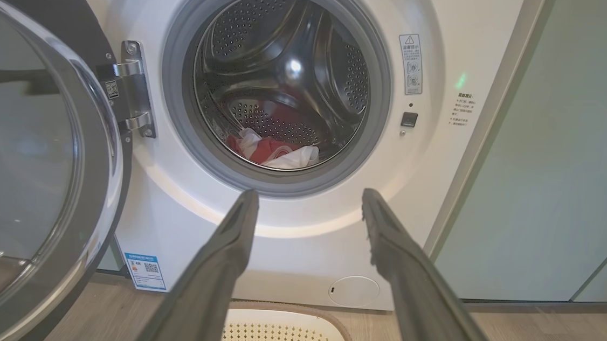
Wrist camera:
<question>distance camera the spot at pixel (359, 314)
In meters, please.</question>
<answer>0.639 m</answer>
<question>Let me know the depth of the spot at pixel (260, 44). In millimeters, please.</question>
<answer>657 mm</answer>
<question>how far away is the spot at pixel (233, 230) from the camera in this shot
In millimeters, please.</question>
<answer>87 mm</answer>
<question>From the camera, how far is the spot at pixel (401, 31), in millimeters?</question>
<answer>337 mm</answer>
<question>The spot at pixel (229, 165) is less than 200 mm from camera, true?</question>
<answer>no</answer>
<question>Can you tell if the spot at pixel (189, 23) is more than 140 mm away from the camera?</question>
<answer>yes</answer>
